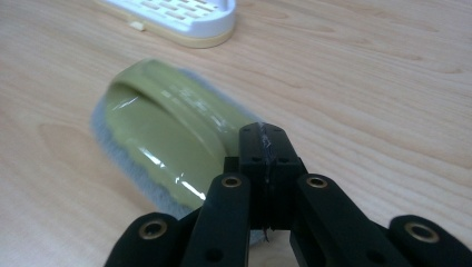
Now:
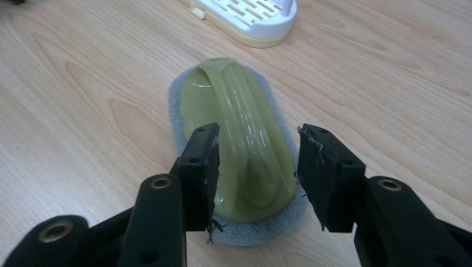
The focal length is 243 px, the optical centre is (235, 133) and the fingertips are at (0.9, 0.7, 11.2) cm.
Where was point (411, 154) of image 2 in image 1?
[380, 123]
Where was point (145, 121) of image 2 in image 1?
[82, 141]
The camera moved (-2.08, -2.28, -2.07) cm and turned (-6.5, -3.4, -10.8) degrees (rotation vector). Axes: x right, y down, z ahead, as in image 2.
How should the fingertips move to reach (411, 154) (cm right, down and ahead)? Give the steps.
Same point in image 1: (380, 123)
Lens distortion: small
Without the rotation = (380, 123) rotated by (6.5, 3.4, 10.8) degrees = (403, 124)
Parallax in y = 124 - 154 = -30 px
Pixels from centre = 124 - 133 = -9 px
Depth = (focal length · move down - pixels from centre · move ahead) / parallax = (243 · (-2.28) - (-9) · (-2.07)) / (-30) = (-554.04 - 18.63) / (-30) = -572.67 / (-30) = 19.1 cm
Right of the camera ≈ 14.0 cm
Down from the camera ≈ 1.7 cm
From the fingertips = (right, down, depth) - fingertips = (14.0, 1.7, 19.1) - (0.9, 0.7, 11.2) = (13.1, 1.0, 7.9) cm
Between the fingers? no
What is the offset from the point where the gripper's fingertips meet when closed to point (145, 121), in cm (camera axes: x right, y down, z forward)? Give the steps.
Same point in image 1: (82, 141)
Lens distortion: small
Without the rotation = (82, 141) rotated by (6.5, 3.4, 10.8) degrees = (104, 87)
Parallax in x = 104 - 145 = -41 px
Pixels from centre = 104 - 235 = -131 px
Depth = (focal length · move right - pixels from centre · move ahead) / parallax = (243 · (-2.08) - (-131) · (-2.07)) / (-41) = (-505.44 - 271.17) / (-41) = -776.61 / (-41) = 18.9 cm
Right of the camera = (x - centre x) · depth / focal length = (145 - 235) · 18.9 / 243 = -7.0 cm
Down from the camera = (y - centre y) · depth / focal length = (121 - 133) · 18.9 / 243 = -0.9 cm
From the fingertips = (right, down, depth) - fingertips = (-7.0, -0.9, 18.9) - (0.9, 0.7, 11.2) = (-7.9, -1.6, 7.7) cm
Between the fingers? no
